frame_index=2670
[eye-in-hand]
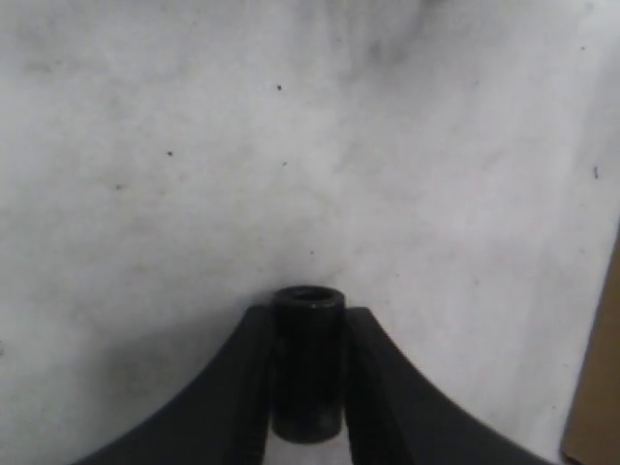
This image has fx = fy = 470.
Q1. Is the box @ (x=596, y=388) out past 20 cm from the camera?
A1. No.

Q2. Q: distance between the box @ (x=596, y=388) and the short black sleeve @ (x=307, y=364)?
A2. Approx. 10.3 cm.

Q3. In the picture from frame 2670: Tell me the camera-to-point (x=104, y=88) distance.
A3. Approx. 10.4 cm.

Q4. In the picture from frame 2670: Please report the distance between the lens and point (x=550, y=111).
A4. Approx. 14.4 cm.

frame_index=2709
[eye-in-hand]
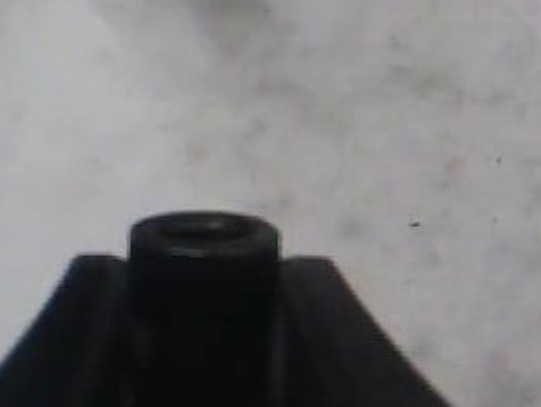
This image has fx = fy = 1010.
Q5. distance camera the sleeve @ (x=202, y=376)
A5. Approx. 10.9 cm.

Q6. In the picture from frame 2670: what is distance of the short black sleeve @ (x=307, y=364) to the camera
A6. Approx. 10.5 cm.

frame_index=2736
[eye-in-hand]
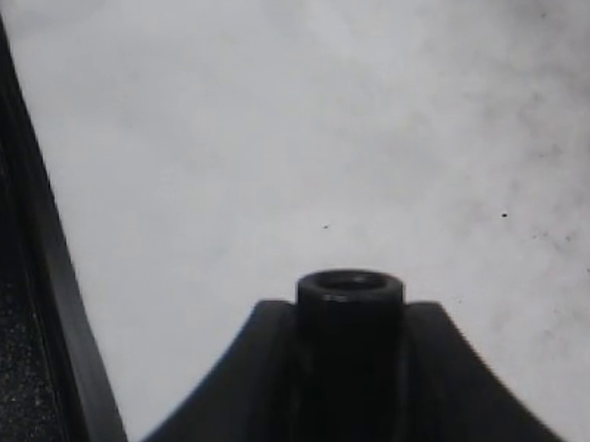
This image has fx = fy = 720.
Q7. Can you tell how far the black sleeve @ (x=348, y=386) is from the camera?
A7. Approx. 10.8 cm.

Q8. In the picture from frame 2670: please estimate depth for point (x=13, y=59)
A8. Approx. 9.8 cm.

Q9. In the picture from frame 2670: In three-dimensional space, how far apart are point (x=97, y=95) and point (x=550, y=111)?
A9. Approx. 12.6 cm.

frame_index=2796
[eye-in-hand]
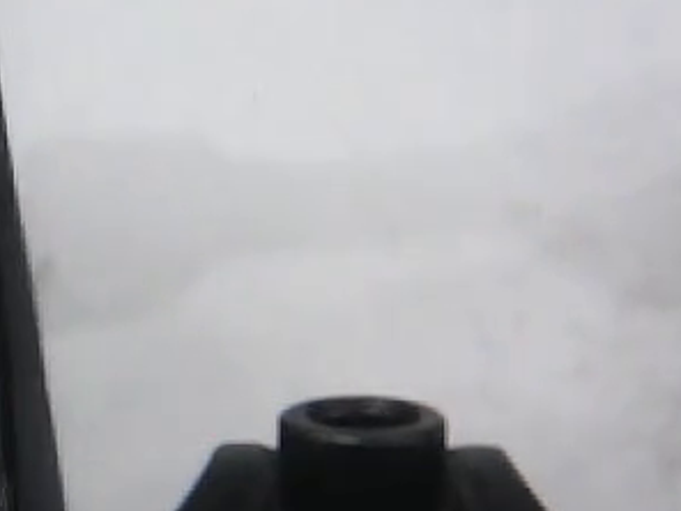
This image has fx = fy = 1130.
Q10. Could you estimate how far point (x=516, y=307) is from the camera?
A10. Approx. 44.2 cm.

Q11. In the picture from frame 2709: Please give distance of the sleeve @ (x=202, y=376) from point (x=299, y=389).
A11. Approx. 1.2 cm.

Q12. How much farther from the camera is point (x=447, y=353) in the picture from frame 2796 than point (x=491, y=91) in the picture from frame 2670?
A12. 29.5 cm.

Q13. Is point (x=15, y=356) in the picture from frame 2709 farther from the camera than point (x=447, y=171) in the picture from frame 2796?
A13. No.

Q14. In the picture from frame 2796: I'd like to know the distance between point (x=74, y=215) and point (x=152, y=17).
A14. Approx. 13.1 cm.

